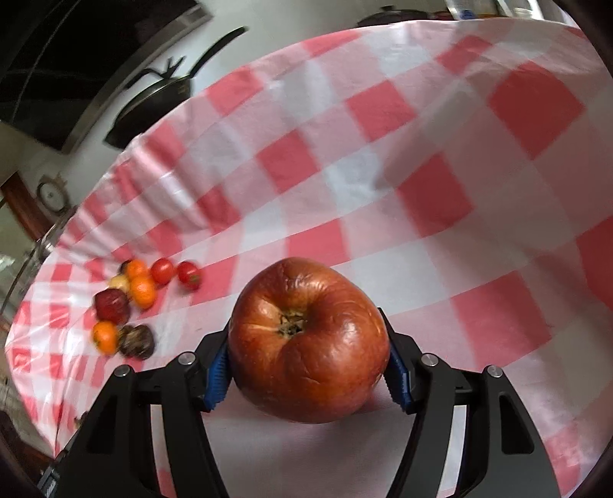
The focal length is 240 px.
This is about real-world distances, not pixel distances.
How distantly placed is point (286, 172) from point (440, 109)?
6.51 inches

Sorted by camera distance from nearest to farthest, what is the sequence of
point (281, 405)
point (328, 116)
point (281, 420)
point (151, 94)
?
point (281, 405) < point (281, 420) < point (328, 116) < point (151, 94)

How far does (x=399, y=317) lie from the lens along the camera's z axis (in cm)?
12.9

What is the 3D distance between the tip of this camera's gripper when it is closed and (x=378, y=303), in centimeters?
4.5

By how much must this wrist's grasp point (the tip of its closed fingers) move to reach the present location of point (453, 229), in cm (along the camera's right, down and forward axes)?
(10.6, -5.5, 2.1)

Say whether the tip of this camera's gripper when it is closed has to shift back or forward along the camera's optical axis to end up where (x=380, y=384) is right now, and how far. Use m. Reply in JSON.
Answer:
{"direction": "back", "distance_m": 0.023}

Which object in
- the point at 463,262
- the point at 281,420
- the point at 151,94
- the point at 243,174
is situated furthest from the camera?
the point at 151,94

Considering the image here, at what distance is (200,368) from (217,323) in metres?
0.12

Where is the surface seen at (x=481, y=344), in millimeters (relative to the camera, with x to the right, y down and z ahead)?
(93, 48, 95)

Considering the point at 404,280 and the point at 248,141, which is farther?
the point at 248,141

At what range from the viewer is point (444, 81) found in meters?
0.14

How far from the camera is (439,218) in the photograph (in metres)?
0.16

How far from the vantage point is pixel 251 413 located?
0.12 m

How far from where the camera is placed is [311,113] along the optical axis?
20.6 centimetres

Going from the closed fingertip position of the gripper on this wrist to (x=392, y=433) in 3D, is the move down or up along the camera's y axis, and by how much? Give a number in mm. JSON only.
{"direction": "down", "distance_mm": 51}

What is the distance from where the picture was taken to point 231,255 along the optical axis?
24.6 centimetres

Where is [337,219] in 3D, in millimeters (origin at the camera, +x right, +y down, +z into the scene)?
(27, -32, 213)

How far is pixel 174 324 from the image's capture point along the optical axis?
0.21 m

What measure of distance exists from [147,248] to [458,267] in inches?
15.82

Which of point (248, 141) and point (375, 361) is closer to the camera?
point (375, 361)

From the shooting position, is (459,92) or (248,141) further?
(248,141)

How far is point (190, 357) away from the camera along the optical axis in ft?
0.23

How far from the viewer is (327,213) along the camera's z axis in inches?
8.72

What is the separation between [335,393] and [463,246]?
0.445 ft

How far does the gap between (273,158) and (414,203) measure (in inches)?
5.91

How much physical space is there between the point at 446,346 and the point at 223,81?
11.53 inches

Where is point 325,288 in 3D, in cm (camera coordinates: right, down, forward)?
(0.6, 1.1, 7.5)
